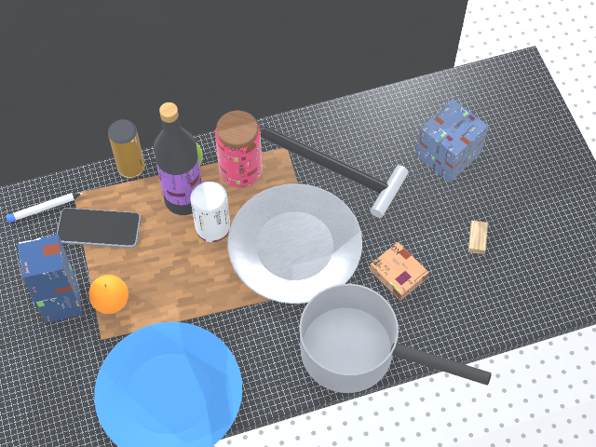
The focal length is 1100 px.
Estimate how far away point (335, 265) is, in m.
2.043
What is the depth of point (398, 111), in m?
2.219
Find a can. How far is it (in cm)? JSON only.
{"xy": [126, 148], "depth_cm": 204.3}
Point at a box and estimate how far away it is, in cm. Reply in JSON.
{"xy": [451, 140], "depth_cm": 207.0}
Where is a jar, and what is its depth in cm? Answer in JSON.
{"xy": [238, 148], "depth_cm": 200.7}
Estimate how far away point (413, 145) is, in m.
2.181
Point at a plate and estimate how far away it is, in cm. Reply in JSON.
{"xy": [294, 242], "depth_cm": 207.1}
